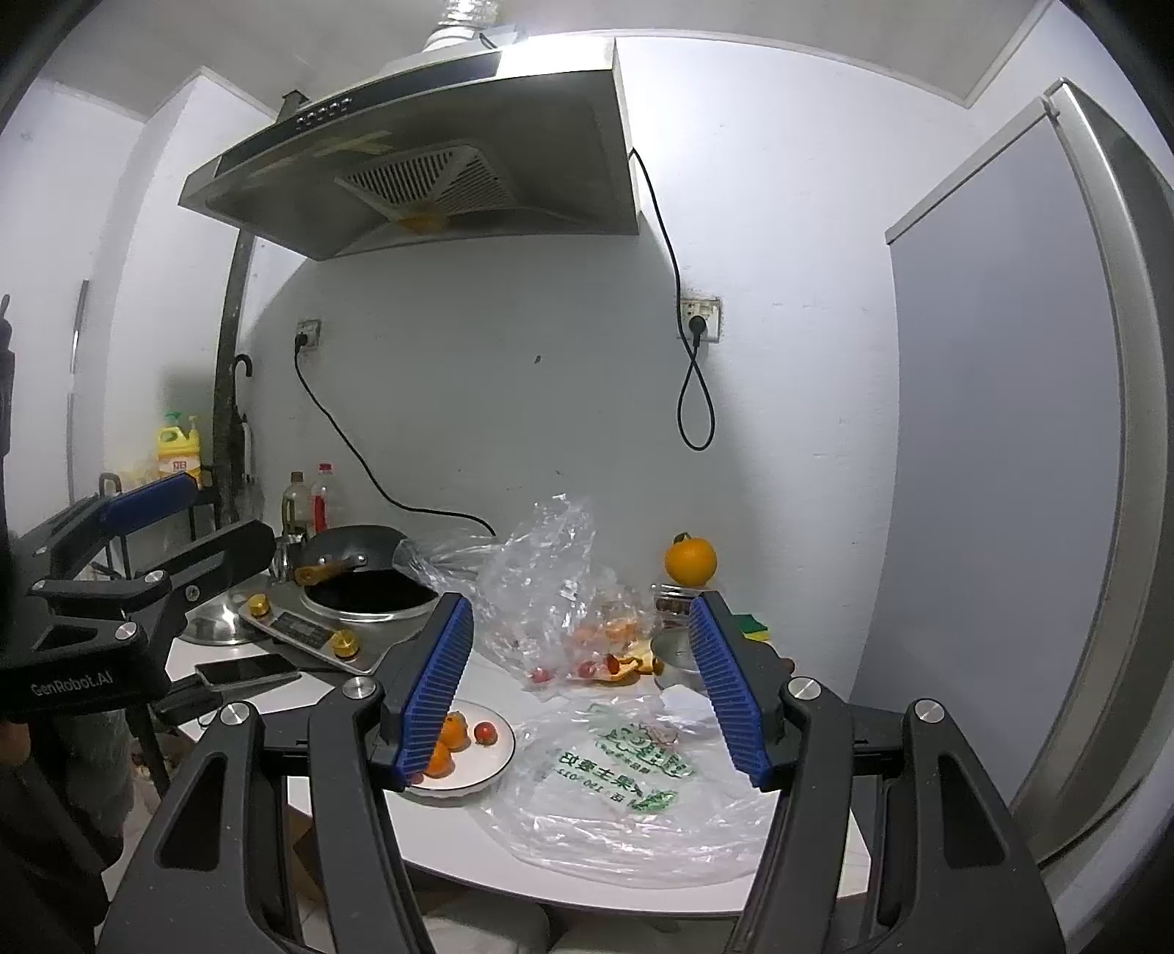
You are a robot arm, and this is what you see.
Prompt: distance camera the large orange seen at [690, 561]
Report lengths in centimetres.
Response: About 77.9 centimetres.

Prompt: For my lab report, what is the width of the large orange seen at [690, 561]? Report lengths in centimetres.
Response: Approximately 10.0 centimetres.

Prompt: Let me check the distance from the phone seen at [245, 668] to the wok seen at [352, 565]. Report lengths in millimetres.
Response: 282 millimetres

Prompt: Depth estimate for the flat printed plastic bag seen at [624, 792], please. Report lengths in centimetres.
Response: Its depth is about 41.2 centimetres.

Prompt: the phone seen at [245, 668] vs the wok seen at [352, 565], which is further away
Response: The wok is more distant.

